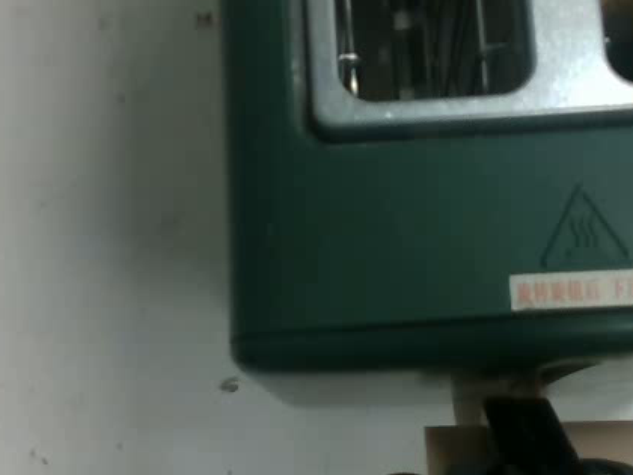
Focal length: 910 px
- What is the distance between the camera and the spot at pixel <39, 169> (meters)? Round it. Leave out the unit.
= 0.33
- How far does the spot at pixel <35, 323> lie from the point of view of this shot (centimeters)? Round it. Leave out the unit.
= 32
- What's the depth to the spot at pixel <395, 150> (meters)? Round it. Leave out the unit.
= 0.16
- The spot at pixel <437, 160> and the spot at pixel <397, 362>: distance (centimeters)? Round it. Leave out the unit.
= 4
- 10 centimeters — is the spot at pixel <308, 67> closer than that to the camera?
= No
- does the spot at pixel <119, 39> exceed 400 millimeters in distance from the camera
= No
